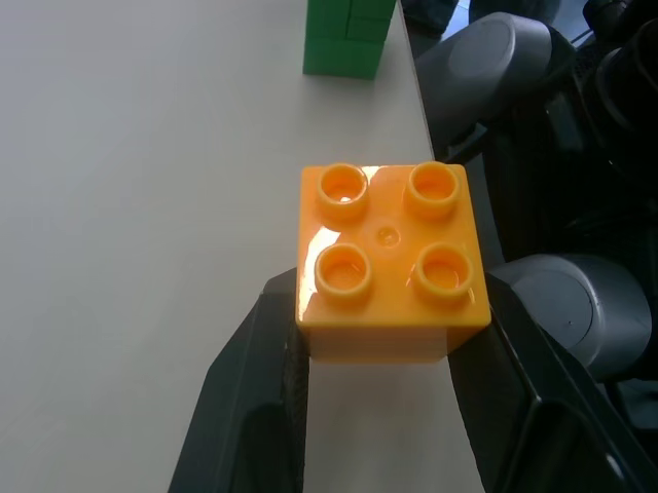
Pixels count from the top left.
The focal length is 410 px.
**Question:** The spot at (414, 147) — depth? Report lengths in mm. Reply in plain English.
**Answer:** From the lens, the spot at (414, 147) is about 167 mm away.

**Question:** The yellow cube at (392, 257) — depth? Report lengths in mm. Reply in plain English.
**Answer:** From the lens, the yellow cube at (392, 257) is about 74 mm away.

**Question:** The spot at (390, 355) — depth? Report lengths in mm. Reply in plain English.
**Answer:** From the lens, the spot at (390, 355) is about 88 mm away.

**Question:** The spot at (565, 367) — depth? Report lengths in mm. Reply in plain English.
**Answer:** From the lens, the spot at (565, 367) is about 61 mm away.

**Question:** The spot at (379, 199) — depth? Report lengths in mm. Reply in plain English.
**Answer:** From the lens, the spot at (379, 199) is about 79 mm away.

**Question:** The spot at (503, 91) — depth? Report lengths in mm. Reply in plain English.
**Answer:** From the lens, the spot at (503, 91) is about 340 mm away.

